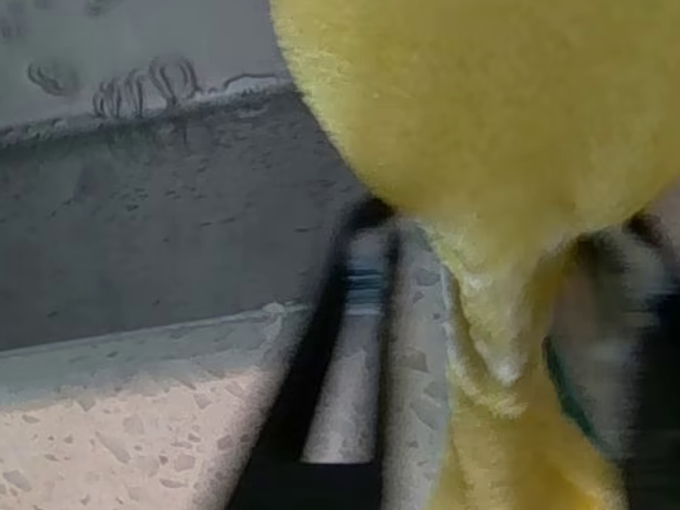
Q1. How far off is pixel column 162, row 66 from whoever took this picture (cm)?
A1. about 34.6 cm

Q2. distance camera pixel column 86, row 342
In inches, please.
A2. about 6.3 in

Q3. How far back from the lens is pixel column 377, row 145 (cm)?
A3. about 9.9 cm

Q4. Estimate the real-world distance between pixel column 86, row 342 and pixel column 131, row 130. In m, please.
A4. about 0.206 m

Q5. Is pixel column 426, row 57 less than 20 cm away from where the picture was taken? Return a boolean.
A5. true

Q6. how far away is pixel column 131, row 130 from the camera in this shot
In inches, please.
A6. about 13.8 in

